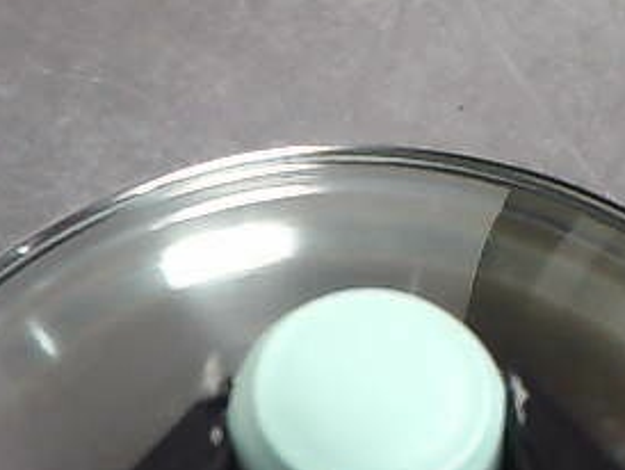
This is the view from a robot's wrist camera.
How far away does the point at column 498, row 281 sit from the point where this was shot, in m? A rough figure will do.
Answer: The z-distance from the camera to the point at column 498, row 281 is 0.19 m.
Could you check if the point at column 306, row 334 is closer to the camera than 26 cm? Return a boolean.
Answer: true
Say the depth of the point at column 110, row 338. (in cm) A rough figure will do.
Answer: Relative to the camera, the point at column 110, row 338 sits at a depth of 18 cm.
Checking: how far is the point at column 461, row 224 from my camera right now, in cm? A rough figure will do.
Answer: The distance from the camera to the point at column 461, row 224 is 19 cm.
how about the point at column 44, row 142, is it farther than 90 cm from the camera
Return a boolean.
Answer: false
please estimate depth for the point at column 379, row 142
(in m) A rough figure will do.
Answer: The point at column 379, row 142 appears at a camera distance of 0.40 m.
